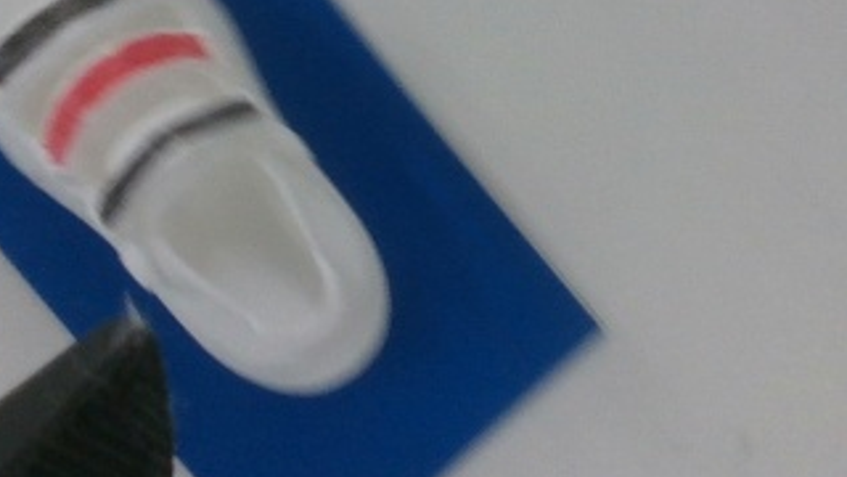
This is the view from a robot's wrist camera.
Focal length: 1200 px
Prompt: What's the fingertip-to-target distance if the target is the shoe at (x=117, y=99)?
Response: 17 cm

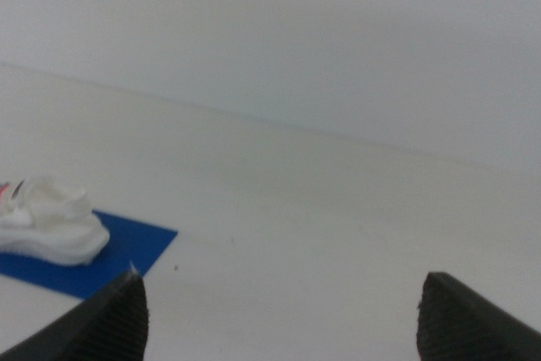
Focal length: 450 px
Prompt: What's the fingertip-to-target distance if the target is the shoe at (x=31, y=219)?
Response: 29 cm

